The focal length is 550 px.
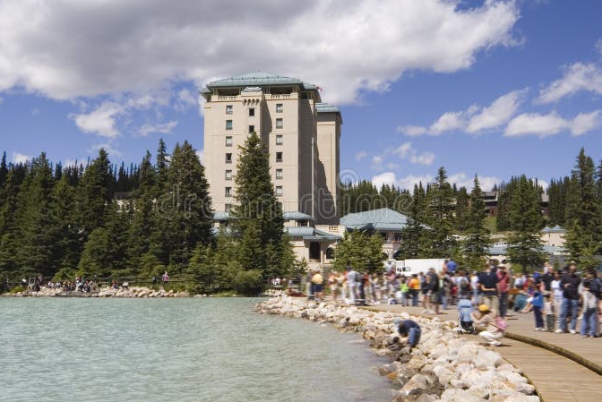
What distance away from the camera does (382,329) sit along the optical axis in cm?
2622

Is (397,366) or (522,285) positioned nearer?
(397,366)

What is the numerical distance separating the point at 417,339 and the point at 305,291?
30.2 m

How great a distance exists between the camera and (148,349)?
78.6 ft

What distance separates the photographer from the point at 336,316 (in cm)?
3239

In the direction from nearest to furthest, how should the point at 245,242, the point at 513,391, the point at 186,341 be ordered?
the point at 513,391
the point at 186,341
the point at 245,242

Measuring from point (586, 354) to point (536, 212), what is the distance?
2610 inches

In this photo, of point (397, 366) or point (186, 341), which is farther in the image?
point (186, 341)

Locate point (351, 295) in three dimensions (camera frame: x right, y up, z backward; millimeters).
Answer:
(3229, -6077, -35308)

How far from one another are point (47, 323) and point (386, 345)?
74.3ft

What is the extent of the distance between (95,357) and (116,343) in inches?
150

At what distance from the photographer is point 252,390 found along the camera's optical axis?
16211 millimetres

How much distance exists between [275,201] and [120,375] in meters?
45.0

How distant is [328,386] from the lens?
16627mm

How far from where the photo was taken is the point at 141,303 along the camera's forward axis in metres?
49.6

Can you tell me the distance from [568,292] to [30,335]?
25726mm

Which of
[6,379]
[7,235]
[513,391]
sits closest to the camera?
[513,391]

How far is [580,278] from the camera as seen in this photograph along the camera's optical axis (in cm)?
1893

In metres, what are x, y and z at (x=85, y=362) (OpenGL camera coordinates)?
(-8.31, -6.22, -21.13)

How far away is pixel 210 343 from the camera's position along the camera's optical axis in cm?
2544

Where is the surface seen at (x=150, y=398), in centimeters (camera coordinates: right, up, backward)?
(-421, -555, -1539)

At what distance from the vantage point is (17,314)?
133 ft

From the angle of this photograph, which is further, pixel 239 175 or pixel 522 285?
pixel 239 175
